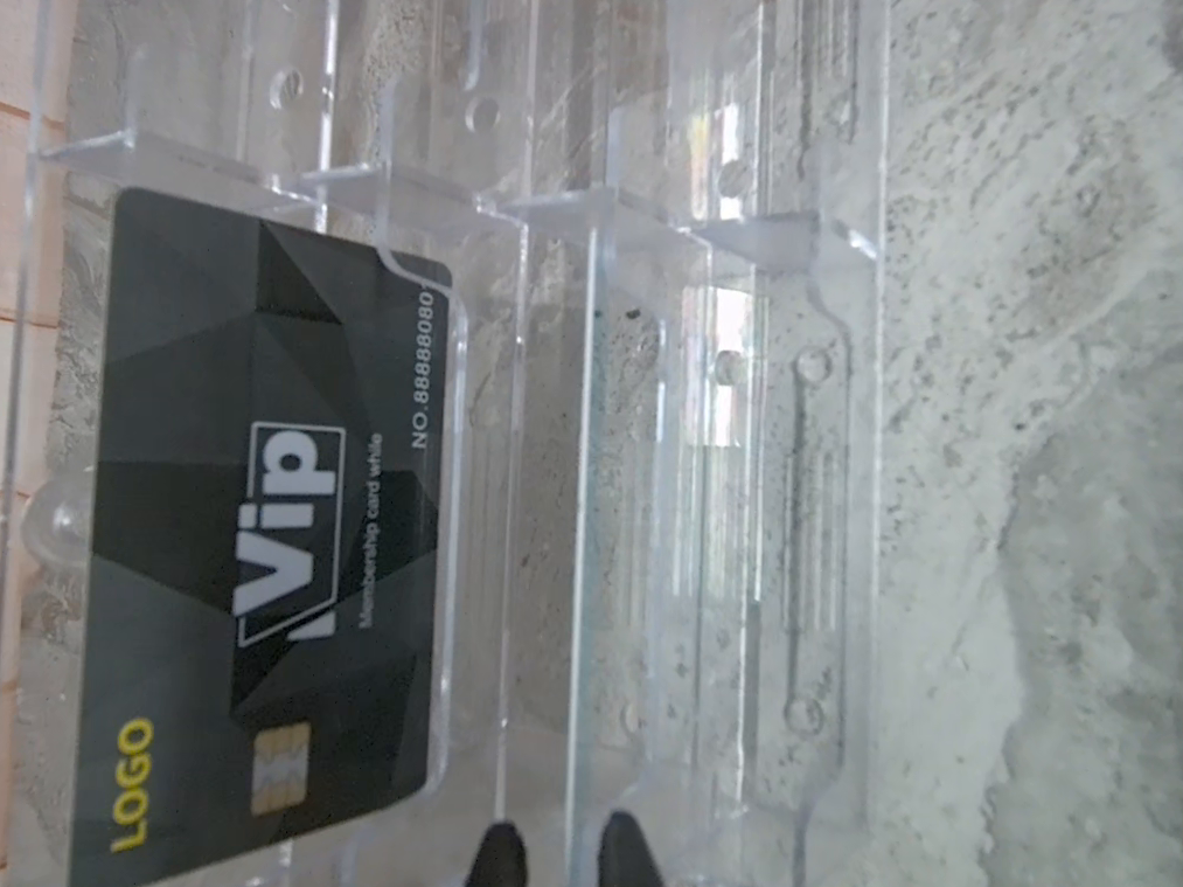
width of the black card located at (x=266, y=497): 5 centimetres
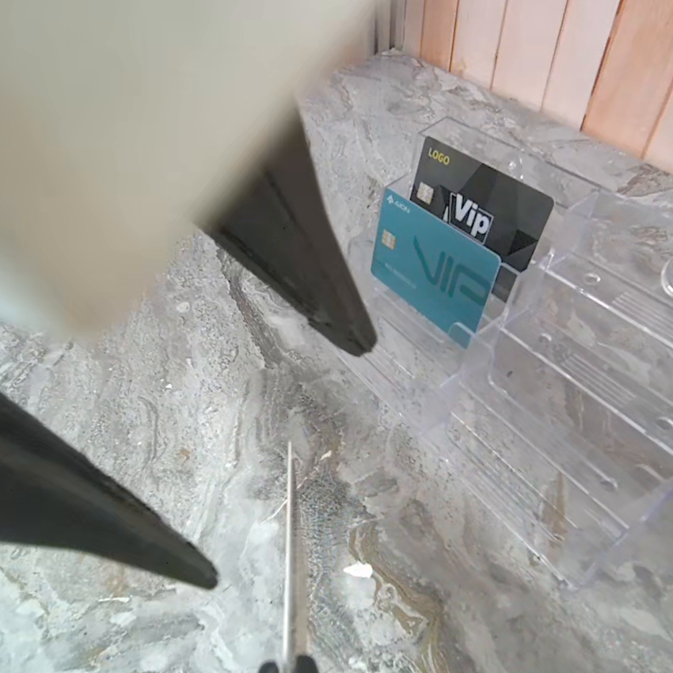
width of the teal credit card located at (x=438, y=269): 5 centimetres
